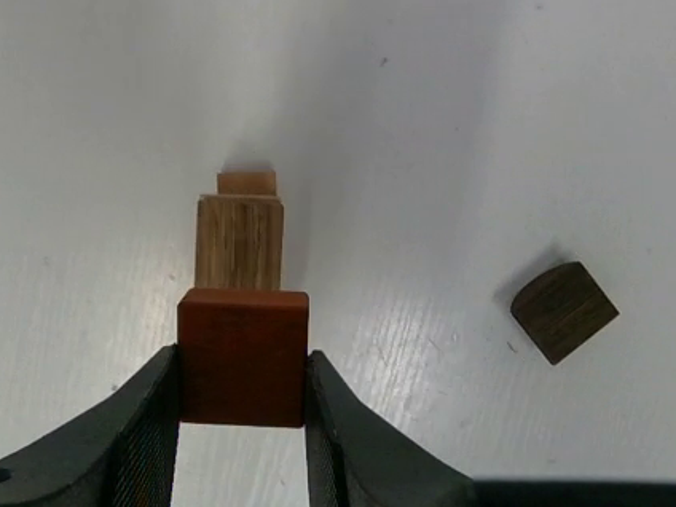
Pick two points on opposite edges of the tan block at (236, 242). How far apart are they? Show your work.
Physical span ≈ 2.9 cm
Edge pixels: (197, 241), (281, 244)
Apparent span = √((281 − 197)² + (244 − 241)²) = 84 px
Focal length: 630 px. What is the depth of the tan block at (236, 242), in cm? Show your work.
Depth = focal length × physical span / apparent span = 630 × 2.9 / 84 = 21.8 cm
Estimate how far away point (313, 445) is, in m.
0.088
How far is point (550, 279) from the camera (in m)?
0.259
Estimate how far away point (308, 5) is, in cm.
25.9
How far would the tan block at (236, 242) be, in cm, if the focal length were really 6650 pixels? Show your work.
Depth = focal length × physical span / apparent span = 6650 × 2.9 / 84 = 229.6 cm
